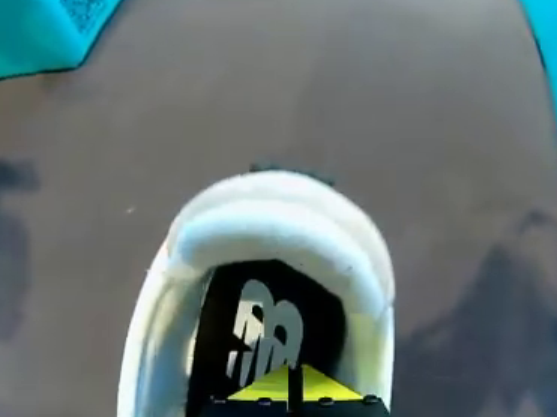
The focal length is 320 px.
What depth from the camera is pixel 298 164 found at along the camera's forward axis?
0.592 feet

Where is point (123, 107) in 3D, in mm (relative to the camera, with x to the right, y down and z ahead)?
(-102, -70, 185)

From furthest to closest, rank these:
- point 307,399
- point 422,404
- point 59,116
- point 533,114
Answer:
point 533,114, point 59,116, point 422,404, point 307,399

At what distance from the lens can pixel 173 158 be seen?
0.586 ft

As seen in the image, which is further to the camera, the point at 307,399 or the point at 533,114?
the point at 533,114

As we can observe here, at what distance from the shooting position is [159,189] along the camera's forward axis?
17.5 cm

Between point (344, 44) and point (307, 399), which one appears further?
point (344, 44)

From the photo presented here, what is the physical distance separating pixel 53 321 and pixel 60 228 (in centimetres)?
6.0

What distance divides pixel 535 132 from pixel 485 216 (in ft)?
0.359

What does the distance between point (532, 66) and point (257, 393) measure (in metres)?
0.356

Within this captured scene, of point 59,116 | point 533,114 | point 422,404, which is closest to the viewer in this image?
point 422,404

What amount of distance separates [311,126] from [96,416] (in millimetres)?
228

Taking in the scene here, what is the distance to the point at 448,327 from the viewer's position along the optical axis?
0.165 metres

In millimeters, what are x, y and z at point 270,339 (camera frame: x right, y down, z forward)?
(-3, 49, 111)

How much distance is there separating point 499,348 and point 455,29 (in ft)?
0.864

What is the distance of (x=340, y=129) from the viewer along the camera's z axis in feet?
0.612

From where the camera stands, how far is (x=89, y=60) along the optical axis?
0.193m

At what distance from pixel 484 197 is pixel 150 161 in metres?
0.216

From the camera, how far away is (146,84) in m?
0.189

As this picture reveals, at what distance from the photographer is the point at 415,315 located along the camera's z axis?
16.6cm

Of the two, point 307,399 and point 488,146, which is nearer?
point 307,399

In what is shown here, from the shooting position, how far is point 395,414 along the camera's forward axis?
153 millimetres

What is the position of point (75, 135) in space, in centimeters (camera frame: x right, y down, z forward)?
(-13.8, -5.4, 18.0)
